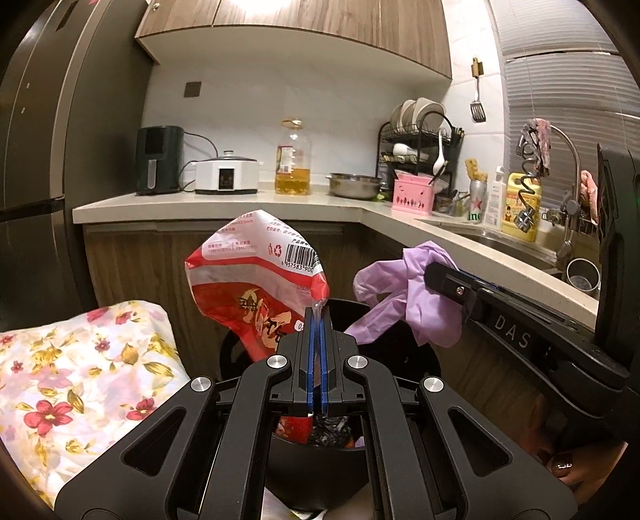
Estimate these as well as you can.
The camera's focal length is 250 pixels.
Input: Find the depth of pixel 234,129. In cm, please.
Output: 104.7
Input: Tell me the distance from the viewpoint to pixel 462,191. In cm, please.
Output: 96.4
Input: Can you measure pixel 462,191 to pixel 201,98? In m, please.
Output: 1.358
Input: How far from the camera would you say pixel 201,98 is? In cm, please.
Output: 94.6
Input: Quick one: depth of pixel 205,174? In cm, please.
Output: 82.2
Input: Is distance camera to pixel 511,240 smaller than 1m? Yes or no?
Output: Yes
